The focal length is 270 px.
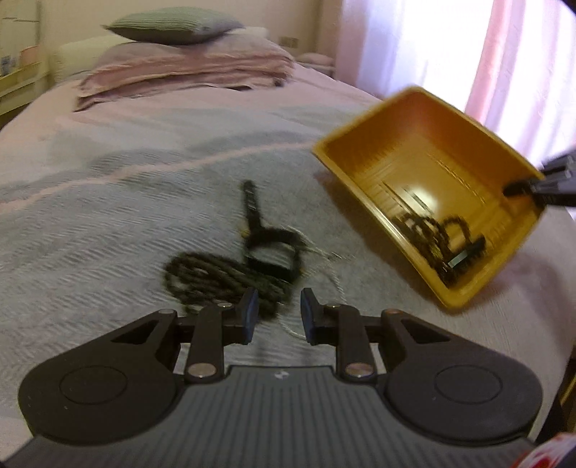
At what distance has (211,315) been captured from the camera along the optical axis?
0.293 ft

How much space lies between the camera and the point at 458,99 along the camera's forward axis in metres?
1.054

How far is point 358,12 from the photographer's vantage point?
1.365m

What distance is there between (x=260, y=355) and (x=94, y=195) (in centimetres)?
28.5

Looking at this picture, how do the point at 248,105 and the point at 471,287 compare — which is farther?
the point at 248,105

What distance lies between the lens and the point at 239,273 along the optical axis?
223mm

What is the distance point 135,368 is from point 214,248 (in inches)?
8.08

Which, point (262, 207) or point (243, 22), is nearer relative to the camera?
point (262, 207)

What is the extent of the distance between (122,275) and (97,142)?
13.08 inches

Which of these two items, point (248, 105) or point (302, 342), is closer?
point (302, 342)

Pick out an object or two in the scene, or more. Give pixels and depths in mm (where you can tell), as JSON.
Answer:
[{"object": "bedspread", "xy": [108, 223], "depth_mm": 248}, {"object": "thin pearl strand", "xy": [337, 281]}, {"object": "coiled dark bead necklace", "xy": [223, 277]}, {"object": "yellow tray", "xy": [425, 173], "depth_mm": 336}, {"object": "black-strapped watch", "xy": [266, 238], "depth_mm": 274}]

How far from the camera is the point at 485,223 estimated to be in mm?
269

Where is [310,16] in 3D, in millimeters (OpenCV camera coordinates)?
(253, -1777, 1714)

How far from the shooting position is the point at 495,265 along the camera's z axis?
0.639ft

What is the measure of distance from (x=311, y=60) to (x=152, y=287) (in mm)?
1947

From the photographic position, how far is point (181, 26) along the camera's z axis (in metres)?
0.611

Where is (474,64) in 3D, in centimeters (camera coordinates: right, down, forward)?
(95.7, -81.2, 87.2)

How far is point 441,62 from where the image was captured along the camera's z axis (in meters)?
1.053
